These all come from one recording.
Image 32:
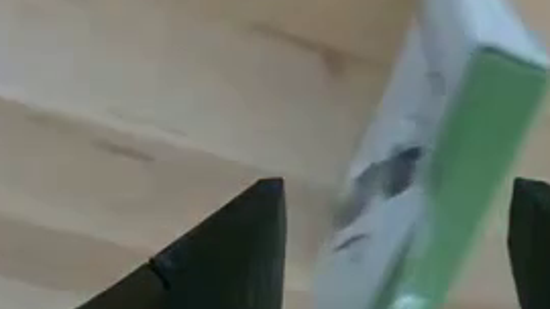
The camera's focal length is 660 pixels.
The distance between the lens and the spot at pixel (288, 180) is 21.8 centimetres.
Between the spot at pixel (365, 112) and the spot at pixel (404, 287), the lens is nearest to the spot at pixel (404, 287).
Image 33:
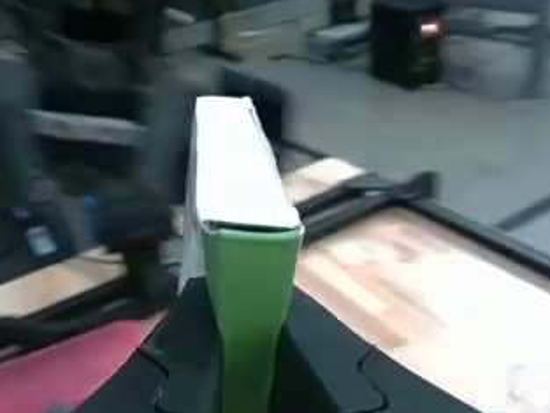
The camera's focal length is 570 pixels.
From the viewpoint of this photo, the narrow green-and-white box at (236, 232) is 8.3 centimetres away.
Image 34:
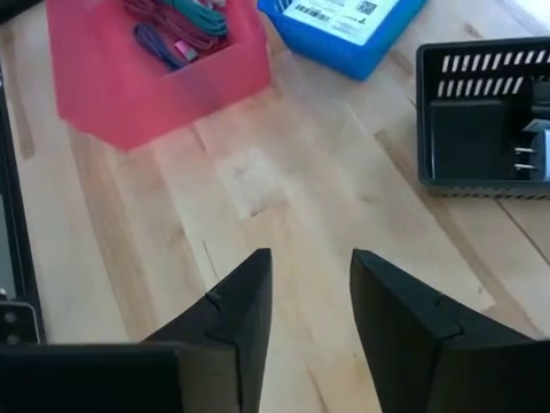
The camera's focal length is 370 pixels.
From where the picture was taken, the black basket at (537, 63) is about 25.7 centimetres away.
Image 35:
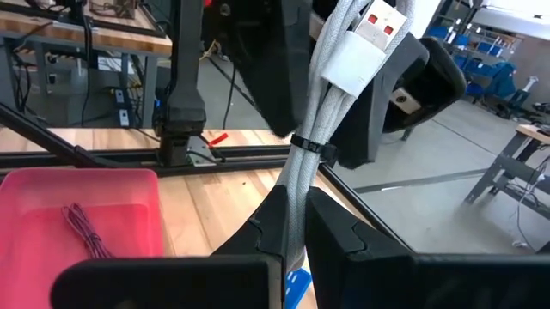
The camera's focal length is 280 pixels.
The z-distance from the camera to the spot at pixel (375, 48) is 9.4 centimetres.
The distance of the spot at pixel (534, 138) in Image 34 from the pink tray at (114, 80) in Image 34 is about 39.8 centimetres.
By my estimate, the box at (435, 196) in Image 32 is 11.4 centimetres from the camera.
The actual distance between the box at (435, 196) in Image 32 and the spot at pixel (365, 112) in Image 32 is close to 9.0 centimetres.
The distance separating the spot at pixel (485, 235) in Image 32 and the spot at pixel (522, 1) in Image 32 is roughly 7.9 centimetres.
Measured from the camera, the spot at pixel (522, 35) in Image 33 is 358.1 centimetres away.
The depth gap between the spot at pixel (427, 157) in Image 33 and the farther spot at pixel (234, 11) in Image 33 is 215.9 centimetres.
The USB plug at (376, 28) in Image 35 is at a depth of 9.4 centimetres.
